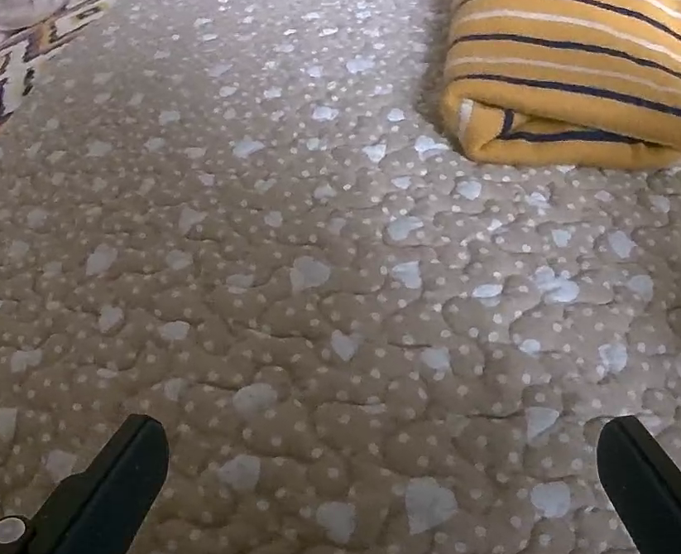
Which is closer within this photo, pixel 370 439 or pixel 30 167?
pixel 370 439

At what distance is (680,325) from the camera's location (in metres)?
0.170

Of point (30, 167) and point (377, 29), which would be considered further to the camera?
point (377, 29)

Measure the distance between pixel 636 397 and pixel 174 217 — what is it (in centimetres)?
21.0

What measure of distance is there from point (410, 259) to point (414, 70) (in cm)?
15.8

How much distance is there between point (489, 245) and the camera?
0.203 m

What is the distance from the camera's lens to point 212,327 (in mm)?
187

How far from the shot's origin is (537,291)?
18.7 centimetres

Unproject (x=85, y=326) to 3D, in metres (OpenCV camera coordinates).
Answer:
(-0.103, 0.020, 0.187)

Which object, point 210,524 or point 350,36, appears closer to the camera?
point 210,524

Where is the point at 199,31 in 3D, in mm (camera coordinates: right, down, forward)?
(-118, -198, 368)

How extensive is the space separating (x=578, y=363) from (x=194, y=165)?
0.206 meters

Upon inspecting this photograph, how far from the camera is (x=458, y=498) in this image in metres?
0.143

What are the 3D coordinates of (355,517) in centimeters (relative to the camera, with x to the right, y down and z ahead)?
(0.3, 7.2, 14.1)

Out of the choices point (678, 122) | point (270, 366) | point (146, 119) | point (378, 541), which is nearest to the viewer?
point (378, 541)

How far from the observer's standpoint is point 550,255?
19.9 cm

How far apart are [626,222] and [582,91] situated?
6.6cm

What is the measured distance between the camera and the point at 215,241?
21.9 centimetres

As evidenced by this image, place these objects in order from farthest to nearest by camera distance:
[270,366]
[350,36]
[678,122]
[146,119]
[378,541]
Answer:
[350,36] > [146,119] > [678,122] > [270,366] > [378,541]

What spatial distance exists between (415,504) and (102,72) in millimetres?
361

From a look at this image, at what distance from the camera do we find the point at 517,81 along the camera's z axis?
0.219 m

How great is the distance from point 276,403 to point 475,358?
70 millimetres

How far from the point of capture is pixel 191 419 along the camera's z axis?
0.530 ft
